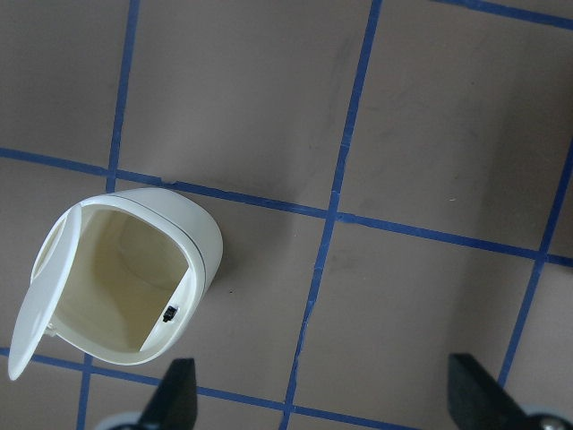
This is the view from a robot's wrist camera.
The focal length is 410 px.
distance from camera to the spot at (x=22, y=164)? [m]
0.447 metres.
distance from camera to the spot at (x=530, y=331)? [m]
0.468 metres.
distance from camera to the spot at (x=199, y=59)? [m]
0.424 metres.
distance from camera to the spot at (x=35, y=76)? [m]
0.429 metres.
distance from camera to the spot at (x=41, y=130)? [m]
0.440 metres.
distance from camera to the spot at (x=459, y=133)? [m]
0.432 metres.
